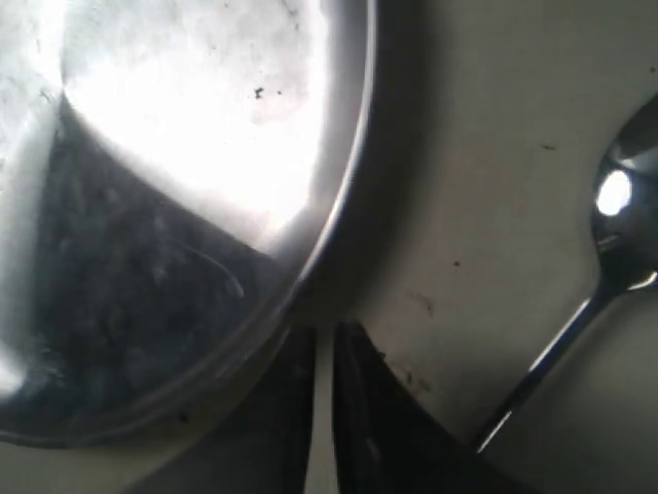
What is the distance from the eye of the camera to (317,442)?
15.5cm

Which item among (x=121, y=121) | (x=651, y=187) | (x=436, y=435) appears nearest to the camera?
(x=436, y=435)

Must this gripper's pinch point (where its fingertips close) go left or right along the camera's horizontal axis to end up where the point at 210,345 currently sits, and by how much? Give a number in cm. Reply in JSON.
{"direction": "left", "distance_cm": 3.8}

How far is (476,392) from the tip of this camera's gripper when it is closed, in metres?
0.047

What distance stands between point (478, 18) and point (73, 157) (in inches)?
5.89

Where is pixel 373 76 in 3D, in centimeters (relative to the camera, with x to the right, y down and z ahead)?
(1.3, -4.4, 14.8)

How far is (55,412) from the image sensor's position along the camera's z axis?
0.192 m

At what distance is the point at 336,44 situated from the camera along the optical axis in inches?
5.98

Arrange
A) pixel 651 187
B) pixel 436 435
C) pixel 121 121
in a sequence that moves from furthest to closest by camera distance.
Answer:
pixel 121 121 > pixel 651 187 > pixel 436 435

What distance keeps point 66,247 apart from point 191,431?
0.083 metres

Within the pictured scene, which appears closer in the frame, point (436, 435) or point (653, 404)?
point (436, 435)

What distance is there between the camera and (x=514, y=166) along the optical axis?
138 mm

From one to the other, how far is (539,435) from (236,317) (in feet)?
0.306

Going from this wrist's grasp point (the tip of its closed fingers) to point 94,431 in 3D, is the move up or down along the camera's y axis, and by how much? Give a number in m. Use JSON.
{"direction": "down", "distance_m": 0.042}

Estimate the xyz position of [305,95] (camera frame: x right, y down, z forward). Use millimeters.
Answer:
(-7, -41, 157)

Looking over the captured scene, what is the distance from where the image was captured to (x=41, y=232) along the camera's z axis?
0.197 meters

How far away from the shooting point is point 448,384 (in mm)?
142

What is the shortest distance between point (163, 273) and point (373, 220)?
0.253 feet

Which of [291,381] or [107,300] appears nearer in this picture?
[291,381]

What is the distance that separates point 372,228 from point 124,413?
11.1 centimetres

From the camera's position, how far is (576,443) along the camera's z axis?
0.426ft

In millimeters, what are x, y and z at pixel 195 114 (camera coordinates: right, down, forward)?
(-45, -38, 173)

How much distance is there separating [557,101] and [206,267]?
117mm

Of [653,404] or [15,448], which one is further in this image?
[15,448]

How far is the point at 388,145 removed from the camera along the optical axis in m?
0.150

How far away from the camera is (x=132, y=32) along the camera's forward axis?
18.3 centimetres

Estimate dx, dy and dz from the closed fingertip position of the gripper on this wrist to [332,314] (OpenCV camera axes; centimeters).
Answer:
(0.2, -0.5, 3.5)
